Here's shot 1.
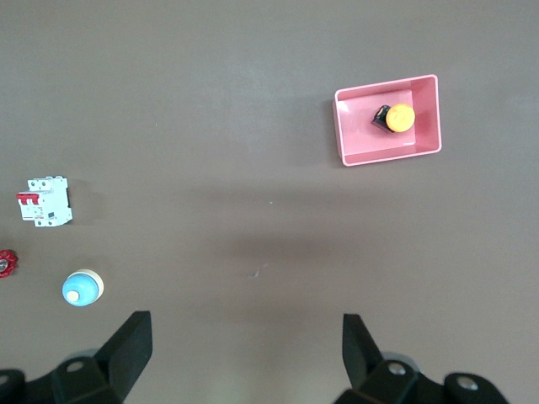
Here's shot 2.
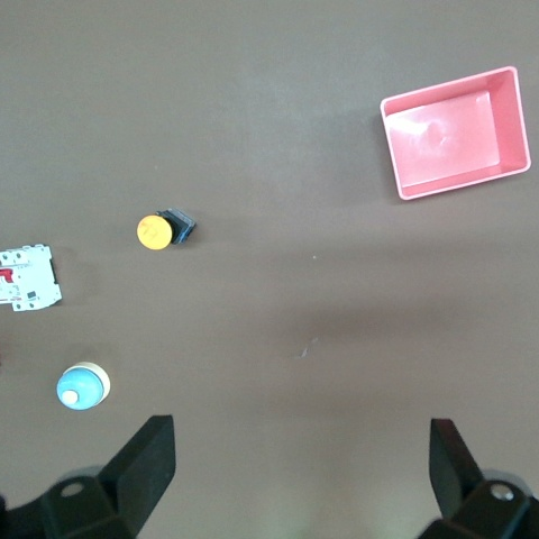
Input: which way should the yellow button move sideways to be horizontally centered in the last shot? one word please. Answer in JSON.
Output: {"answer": "right"}
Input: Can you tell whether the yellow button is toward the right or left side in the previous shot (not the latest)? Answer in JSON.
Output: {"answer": "right"}
